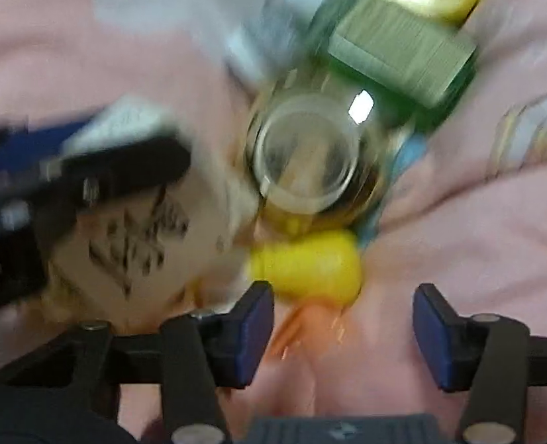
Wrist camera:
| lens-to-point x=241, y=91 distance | 25.5 centimetres. |
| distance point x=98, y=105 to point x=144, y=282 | 11.0 centimetres. |
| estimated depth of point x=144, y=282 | 16.3 centimetres. |
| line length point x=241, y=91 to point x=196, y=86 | 2.4 centimetres. |
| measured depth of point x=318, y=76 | 23.4 centimetres. |
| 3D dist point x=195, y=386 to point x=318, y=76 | 19.0 centimetres. |
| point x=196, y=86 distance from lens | 24.6 centimetres. |
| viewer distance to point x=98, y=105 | 23.0 centimetres. |
